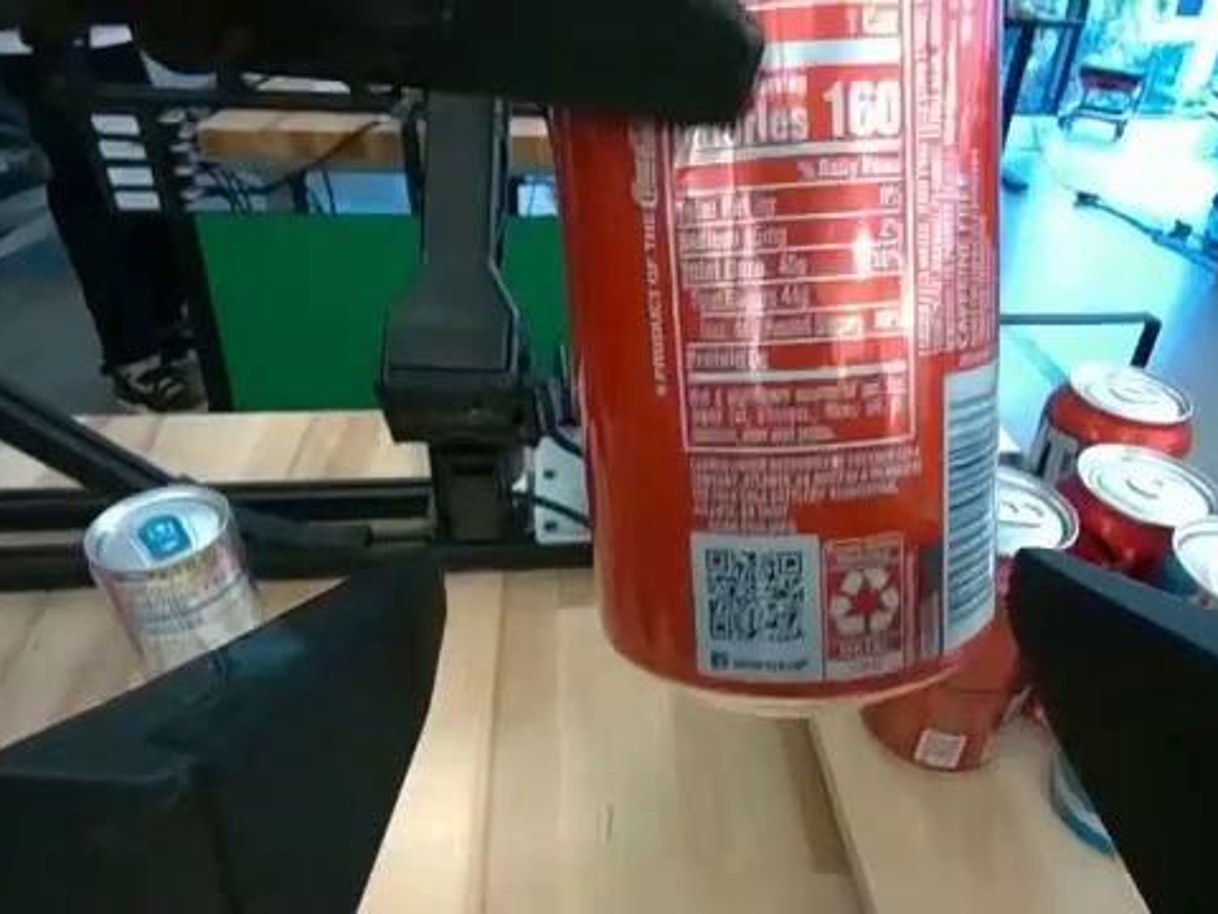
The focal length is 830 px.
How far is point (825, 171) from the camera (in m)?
0.096
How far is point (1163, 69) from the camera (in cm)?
438.7
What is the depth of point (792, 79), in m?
0.093
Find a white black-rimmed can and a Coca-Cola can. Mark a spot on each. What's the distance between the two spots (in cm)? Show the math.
White black-rimmed can: at (163, 554), depth ≈ 31.5 cm
Coca-Cola can: at (1112, 407), depth ≈ 36.9 cm
Gap across the image ≈ 39.9 cm
Depth gap = 36.9 - 31.5 = 5.4 cm
Distance = sqrt(gap across the image^2 + depth gap^2) = sqrt(39.9^2 + 5.4^2) = 40.3 cm
